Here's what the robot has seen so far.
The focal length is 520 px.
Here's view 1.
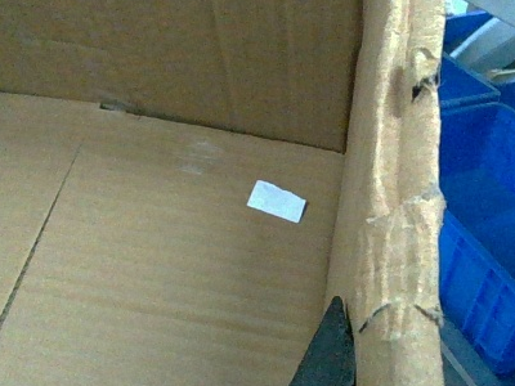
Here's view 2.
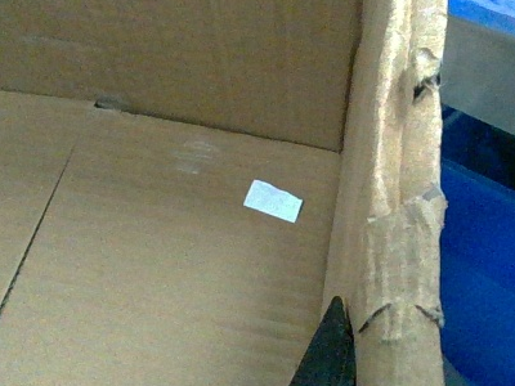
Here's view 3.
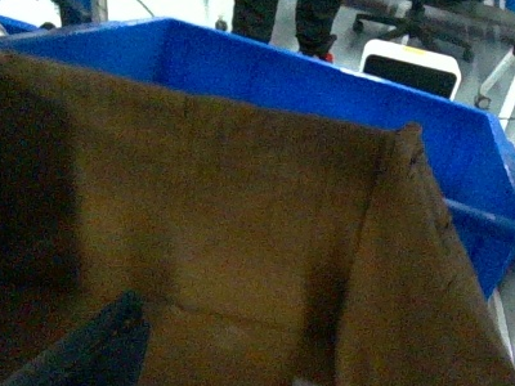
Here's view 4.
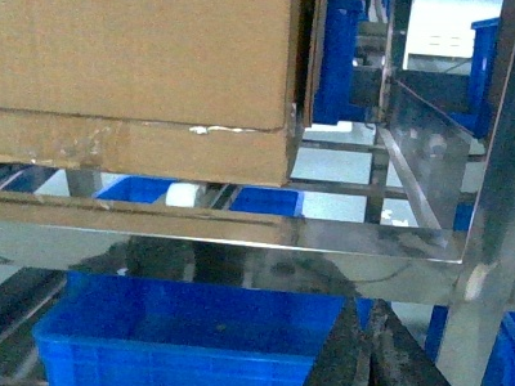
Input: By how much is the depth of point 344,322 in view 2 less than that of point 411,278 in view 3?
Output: 15.4 centimeters
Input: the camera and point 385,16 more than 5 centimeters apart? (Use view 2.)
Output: Yes
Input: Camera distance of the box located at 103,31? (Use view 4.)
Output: 38.3 centimeters
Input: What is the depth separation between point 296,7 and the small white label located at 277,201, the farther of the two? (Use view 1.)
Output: 6.4 centimeters
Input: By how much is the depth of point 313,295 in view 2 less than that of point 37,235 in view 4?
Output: 9.7 centimeters
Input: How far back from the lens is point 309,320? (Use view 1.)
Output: 25.4 centimeters
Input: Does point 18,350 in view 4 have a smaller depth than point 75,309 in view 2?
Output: No
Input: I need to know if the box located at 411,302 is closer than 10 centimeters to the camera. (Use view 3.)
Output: No
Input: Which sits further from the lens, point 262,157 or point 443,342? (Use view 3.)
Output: Point 262,157
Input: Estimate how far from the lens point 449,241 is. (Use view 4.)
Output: 34.0 centimeters
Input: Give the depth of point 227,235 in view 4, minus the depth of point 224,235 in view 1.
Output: 5.9 centimeters
